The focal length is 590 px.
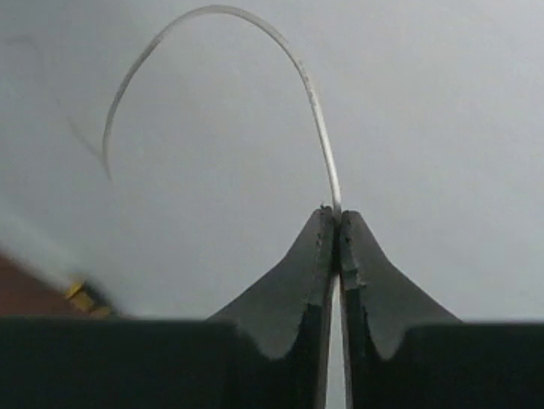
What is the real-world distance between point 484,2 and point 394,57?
0.273 feet

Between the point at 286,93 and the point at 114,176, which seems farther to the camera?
the point at 114,176

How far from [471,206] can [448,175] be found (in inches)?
1.82

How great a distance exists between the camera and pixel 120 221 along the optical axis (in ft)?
2.081

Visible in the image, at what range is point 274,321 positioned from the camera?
0.270ft

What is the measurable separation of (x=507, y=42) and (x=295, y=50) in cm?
17.2

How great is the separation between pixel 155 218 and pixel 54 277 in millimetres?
125

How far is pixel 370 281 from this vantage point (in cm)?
9.7

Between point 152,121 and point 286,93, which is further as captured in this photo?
point 152,121

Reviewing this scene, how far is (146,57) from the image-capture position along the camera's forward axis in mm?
499

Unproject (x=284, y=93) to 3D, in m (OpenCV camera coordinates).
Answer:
(0.011, -0.096, 0.505)

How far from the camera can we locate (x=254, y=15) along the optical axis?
0.461 metres

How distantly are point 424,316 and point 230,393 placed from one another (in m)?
0.054

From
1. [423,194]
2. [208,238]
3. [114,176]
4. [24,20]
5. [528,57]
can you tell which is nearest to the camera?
[528,57]

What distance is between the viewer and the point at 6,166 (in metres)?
0.601

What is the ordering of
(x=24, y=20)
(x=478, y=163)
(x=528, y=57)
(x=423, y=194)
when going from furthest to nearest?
(x=423, y=194)
(x=478, y=163)
(x=24, y=20)
(x=528, y=57)

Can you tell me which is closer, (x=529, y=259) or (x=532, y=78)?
(x=532, y=78)

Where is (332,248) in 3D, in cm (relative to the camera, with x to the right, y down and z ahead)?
(1.2, 0.9, 11.8)

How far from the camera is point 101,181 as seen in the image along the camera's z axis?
600 mm

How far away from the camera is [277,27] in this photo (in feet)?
1.525

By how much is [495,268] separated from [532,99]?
0.684 ft

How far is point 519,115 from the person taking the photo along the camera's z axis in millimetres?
485

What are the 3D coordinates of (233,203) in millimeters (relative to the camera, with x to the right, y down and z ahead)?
(-37, -2, 598)
